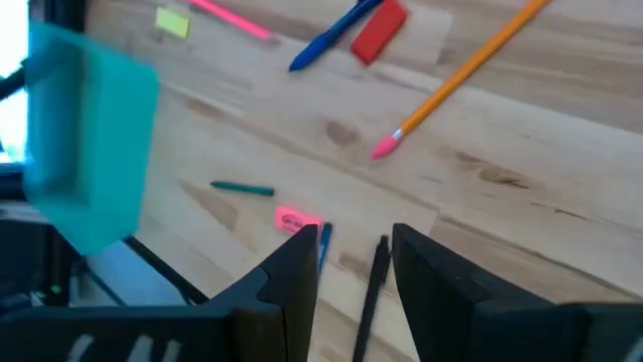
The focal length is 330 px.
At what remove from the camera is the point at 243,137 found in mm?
340

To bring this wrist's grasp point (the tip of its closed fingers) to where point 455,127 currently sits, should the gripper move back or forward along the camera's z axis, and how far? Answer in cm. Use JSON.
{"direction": "forward", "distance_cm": 12.6}

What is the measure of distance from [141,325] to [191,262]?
0.417 metres

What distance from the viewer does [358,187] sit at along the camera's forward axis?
281mm

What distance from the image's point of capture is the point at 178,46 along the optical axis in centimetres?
37.4

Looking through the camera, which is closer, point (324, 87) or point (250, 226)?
point (324, 87)

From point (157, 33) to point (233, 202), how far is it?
22.8cm

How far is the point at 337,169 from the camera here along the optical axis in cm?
28.9

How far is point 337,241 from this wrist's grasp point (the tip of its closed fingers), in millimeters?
192

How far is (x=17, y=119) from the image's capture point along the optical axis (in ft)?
1.668

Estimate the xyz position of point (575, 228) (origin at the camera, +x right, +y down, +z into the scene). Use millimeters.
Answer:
(158, 30, 206)

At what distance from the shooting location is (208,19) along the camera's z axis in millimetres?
344

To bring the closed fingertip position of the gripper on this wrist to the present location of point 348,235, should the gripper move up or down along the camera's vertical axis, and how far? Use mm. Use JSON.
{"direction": "down", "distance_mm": 29}

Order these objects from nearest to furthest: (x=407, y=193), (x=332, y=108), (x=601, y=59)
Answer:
1. (x=601, y=59)
2. (x=407, y=193)
3. (x=332, y=108)

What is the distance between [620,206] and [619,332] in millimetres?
214

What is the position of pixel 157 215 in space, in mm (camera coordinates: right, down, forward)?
(-231, 45, 438)

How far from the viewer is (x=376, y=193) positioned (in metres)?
0.272

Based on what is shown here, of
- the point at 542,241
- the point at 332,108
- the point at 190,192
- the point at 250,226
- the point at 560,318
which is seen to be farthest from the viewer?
the point at 190,192

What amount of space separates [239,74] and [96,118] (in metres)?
0.171

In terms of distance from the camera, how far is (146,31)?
400mm

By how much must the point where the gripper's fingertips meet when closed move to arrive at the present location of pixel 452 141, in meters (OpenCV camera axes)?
(0.080, -0.048, 0.128)

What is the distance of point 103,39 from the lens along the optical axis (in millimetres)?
448

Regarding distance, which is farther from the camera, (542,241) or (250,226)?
(250,226)

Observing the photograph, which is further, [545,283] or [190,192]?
[190,192]

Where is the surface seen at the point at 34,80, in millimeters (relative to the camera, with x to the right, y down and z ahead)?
(-395, -136, 434)

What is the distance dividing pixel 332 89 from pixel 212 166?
0.564 ft

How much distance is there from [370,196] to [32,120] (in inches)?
19.38
